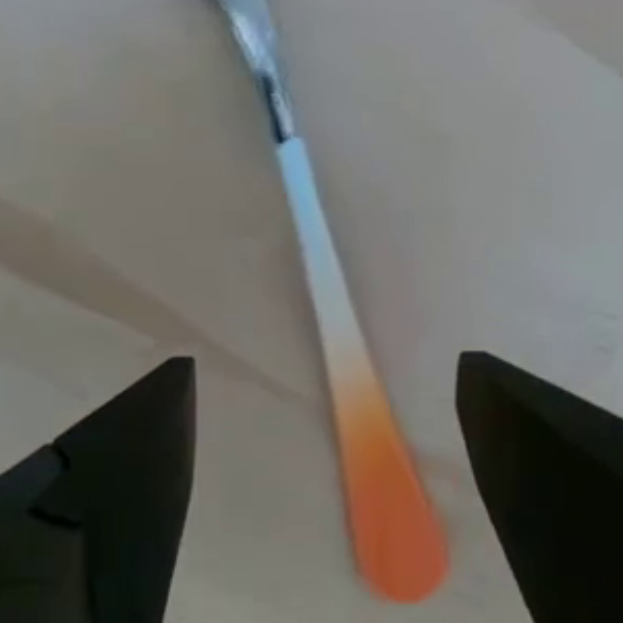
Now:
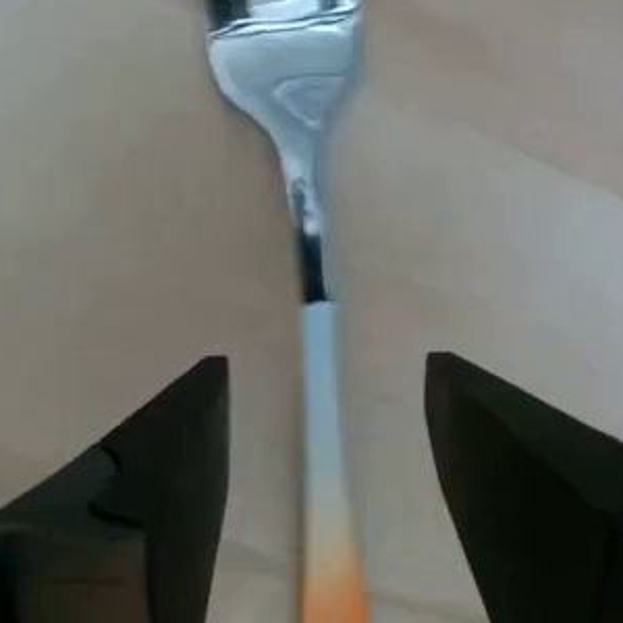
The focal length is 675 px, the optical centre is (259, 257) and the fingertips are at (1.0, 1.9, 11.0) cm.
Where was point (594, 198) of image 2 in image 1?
[593, 78]
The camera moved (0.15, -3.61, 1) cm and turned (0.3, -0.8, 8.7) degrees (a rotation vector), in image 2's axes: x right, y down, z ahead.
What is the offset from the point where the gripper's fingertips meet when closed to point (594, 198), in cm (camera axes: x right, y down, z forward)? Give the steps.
In image 1: (593, 78)
Lens distortion: small
Corrected for the turn = (593, 78) rotated by (-0.3, 0.8, -8.7) degrees = (573, 31)
Shift in y = 31 - 198 = -167 px
Pixels from centre = 31 - 257 = -226 px
Depth = (focal length * move down - pixels from centre * move ahead) / shift = (675 * (-3.61) - (-226) * 1) / (-167) = (-2436.75 - (-226)) / (-167) = -2210.75 / (-167) = 13.2 cm
Right of the camera = (x - centre x) * depth / focal length = (594 - 259) * 13.2 / 675 = 6.6 cm
Down from the camera = (y - centre y) * depth / focal length = (198 - 257) * 13.2 / 675 = -1.2 cm
Offset = (right, down, depth) - fingertips = (6.6, -1.2, 13.2) - (1.0, 1.9, 11.0) = (5.6, -3.1, 2.2) cm
Between the fingers? no
